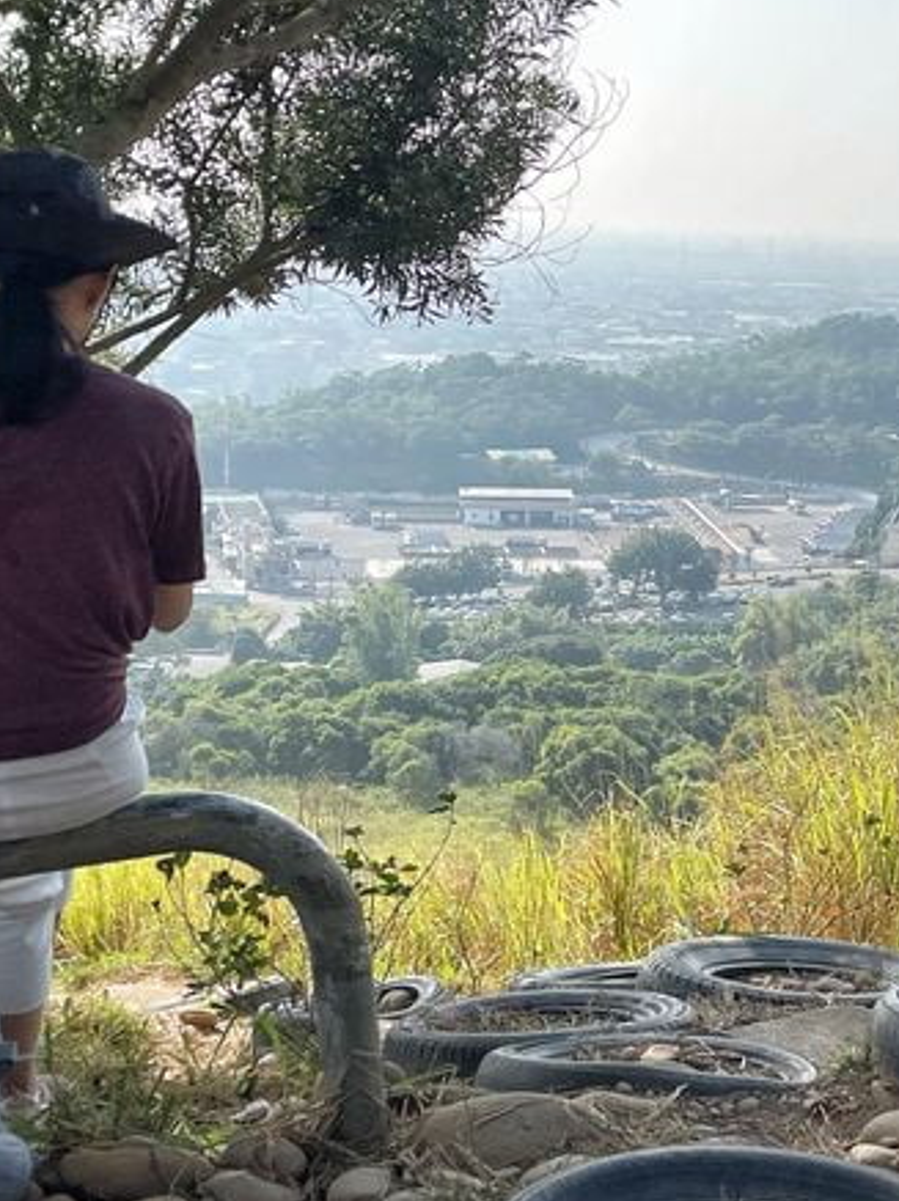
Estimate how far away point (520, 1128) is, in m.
3.523
